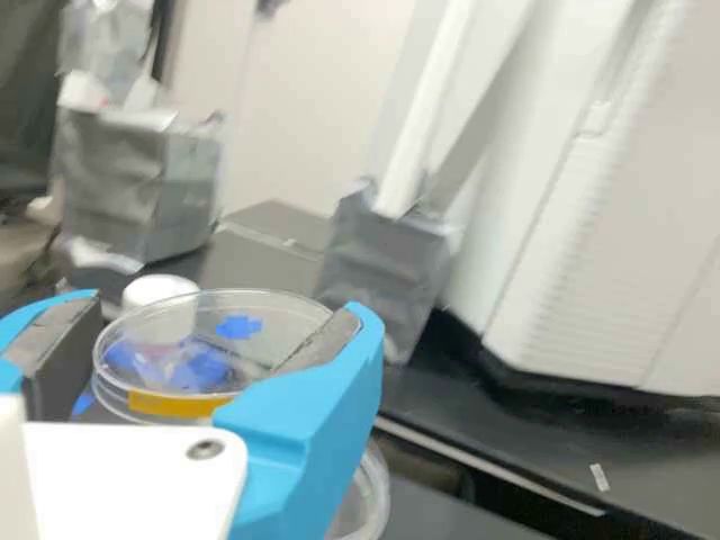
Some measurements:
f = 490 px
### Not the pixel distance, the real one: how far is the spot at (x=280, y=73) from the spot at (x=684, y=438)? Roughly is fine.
~112 centimeters

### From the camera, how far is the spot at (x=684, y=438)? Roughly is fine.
~42 centimeters

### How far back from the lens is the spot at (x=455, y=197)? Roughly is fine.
~45 centimeters

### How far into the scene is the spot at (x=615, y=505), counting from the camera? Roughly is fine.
~30 centimeters

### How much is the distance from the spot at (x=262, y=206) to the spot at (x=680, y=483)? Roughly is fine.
~64 centimeters

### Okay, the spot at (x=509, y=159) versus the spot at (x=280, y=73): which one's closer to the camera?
the spot at (x=509, y=159)

